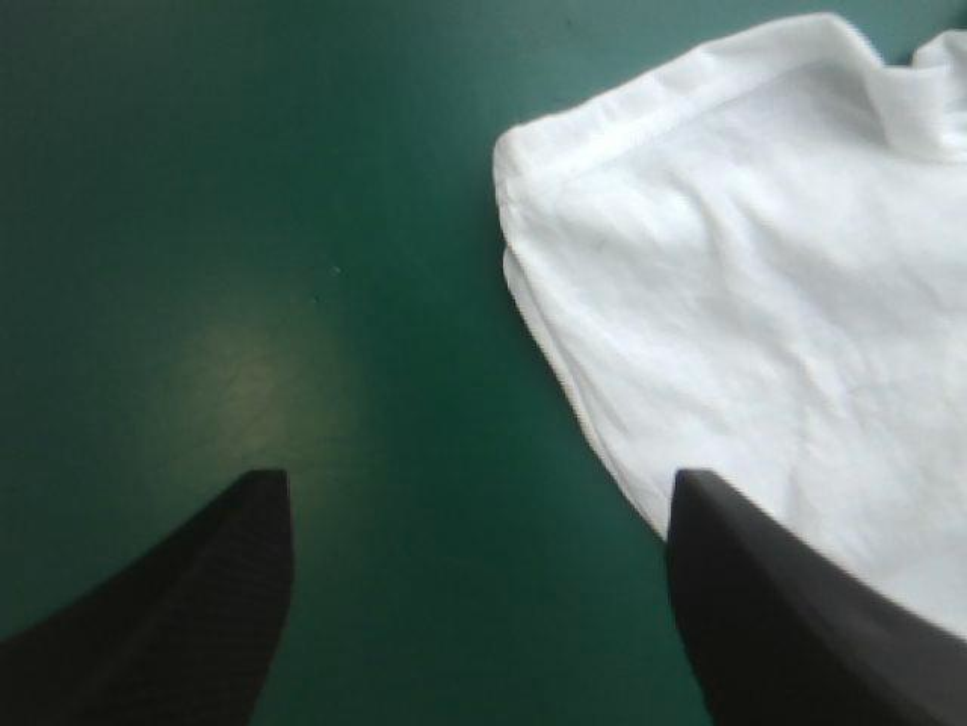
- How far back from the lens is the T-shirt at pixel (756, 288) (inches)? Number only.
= 9
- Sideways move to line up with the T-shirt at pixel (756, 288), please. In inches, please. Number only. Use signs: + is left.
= -3
